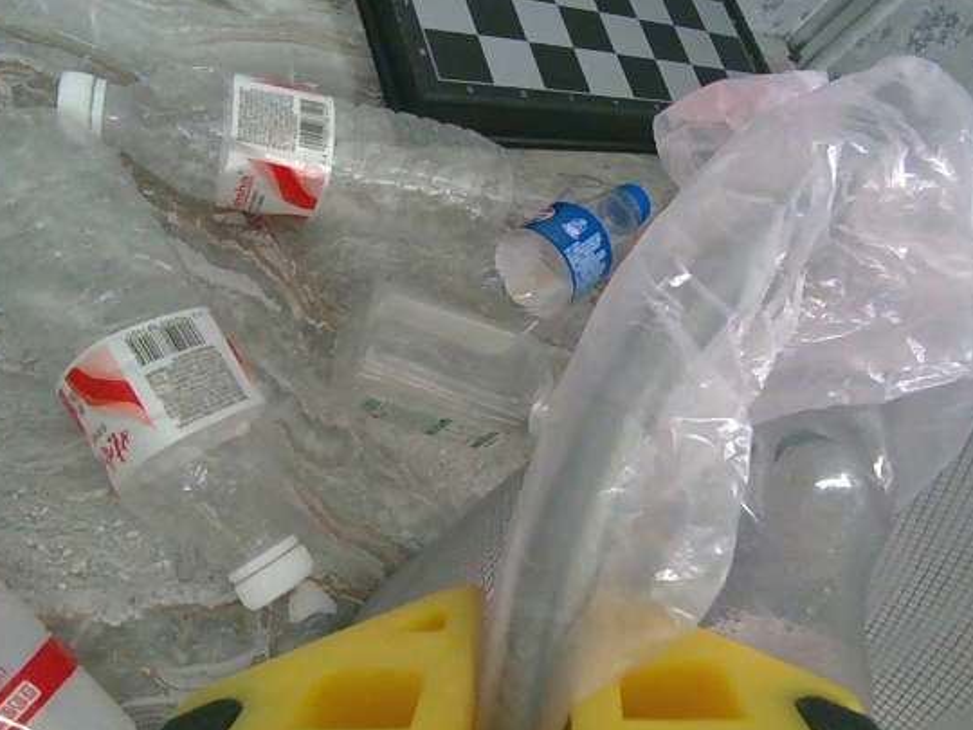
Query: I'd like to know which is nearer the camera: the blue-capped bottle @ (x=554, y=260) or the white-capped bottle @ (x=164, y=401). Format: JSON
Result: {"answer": "white-capped bottle"}
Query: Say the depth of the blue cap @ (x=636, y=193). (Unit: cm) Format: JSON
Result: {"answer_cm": 46.7}
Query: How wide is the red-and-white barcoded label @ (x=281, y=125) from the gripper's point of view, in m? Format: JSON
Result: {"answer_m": 0.050}
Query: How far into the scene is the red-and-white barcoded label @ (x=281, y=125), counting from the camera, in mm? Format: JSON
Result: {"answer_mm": 341}
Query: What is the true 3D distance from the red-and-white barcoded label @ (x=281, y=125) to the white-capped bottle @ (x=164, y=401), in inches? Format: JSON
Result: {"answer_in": 5.9}
